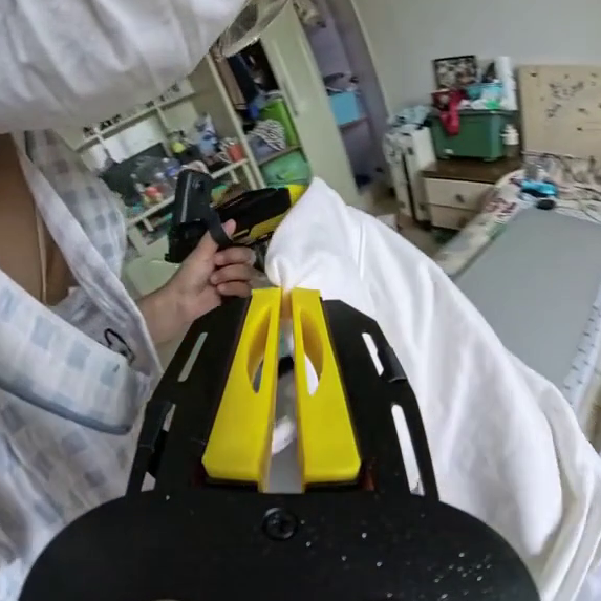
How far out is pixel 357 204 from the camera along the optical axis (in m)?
2.511

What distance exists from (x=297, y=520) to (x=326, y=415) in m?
0.029

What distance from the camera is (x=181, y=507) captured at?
0.045m

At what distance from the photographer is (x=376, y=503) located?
0.048 meters

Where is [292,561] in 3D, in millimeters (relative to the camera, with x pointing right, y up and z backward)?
(-1, -45, -39)

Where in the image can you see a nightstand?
(452, 189)

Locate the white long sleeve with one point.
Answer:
(452,405)

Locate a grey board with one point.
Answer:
(546, 280)

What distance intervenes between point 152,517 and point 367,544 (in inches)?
1.58

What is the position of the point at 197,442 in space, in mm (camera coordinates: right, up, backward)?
(-24, -34, -63)

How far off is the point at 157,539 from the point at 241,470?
2.4cm

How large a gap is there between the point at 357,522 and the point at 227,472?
3.0 cm

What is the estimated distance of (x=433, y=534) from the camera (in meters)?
0.042

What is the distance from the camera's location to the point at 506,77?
1.187 m

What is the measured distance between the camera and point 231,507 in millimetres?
46

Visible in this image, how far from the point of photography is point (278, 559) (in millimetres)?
39

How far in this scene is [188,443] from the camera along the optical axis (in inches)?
2.46
